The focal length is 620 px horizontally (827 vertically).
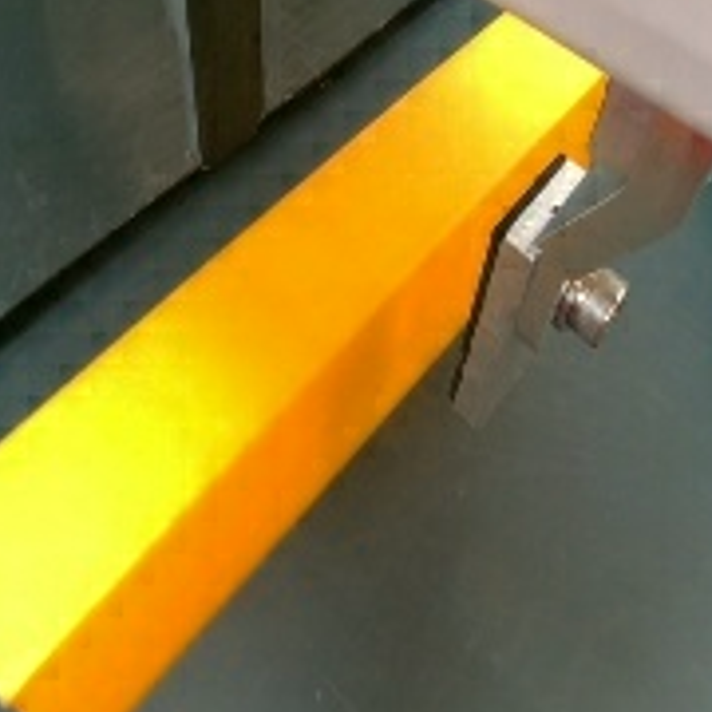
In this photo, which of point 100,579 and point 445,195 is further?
point 445,195

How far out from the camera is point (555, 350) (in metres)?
0.183

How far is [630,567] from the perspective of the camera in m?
0.150

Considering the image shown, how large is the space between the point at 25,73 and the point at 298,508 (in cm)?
12.8

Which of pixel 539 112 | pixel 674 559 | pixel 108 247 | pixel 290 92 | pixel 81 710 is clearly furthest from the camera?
pixel 290 92

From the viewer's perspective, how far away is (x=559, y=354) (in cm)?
18.2

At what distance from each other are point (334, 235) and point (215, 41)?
0.142 feet

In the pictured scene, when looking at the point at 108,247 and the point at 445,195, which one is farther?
the point at 108,247

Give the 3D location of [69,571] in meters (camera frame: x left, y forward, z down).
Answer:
(0.052, 0.107, 0.029)

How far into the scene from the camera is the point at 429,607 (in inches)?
5.66

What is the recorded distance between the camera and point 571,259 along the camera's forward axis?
0.109 meters

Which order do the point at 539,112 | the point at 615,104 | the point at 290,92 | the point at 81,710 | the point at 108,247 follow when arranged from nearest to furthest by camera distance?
the point at 615,104 < the point at 81,710 < the point at 539,112 < the point at 108,247 < the point at 290,92

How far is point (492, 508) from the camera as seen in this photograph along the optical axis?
157 millimetres

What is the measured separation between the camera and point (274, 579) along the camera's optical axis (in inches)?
5.74

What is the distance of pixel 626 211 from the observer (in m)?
0.100

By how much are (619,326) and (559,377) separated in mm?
25

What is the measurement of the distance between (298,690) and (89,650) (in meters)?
0.046

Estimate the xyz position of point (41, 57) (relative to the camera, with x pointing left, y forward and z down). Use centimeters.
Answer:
(9.6, 18.1, -6.8)

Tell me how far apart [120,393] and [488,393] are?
7.9cm

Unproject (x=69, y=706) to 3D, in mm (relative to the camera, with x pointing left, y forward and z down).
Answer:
(54, 110, 49)

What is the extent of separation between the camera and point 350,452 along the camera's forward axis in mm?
161

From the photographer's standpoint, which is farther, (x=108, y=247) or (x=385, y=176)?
(x=108, y=247)

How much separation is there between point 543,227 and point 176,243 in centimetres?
13.1
